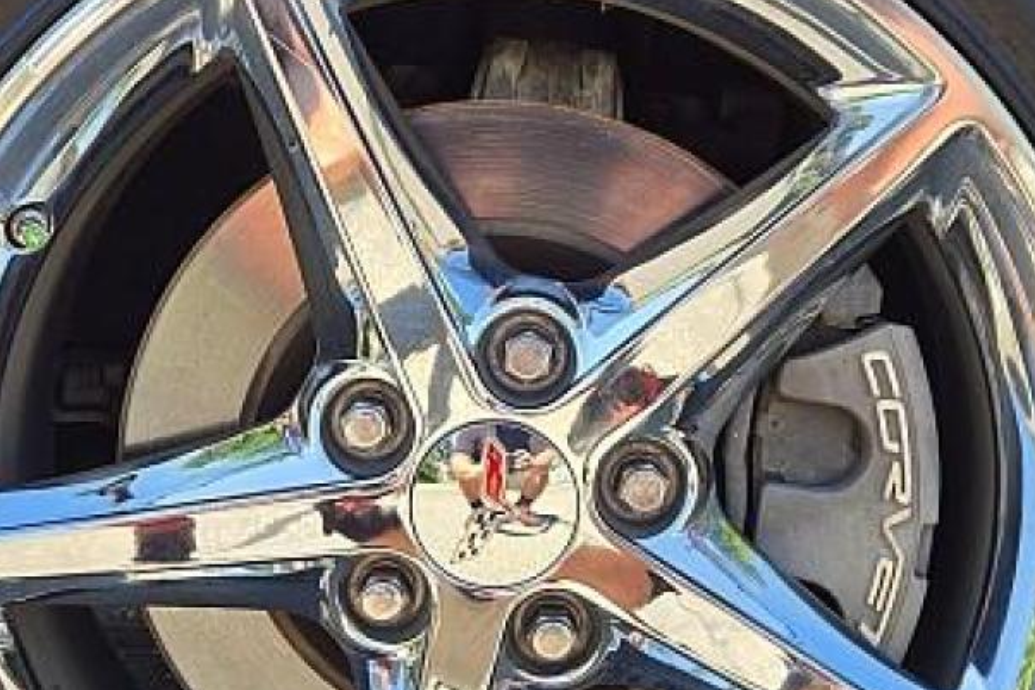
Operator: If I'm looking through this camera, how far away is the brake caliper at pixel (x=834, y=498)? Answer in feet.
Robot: 4.3 feet
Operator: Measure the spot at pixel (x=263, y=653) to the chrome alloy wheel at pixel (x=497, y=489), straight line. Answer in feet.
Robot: 0.6 feet
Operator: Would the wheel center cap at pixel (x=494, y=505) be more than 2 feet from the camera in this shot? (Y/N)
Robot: Y
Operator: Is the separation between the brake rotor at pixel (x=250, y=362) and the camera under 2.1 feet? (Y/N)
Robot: N
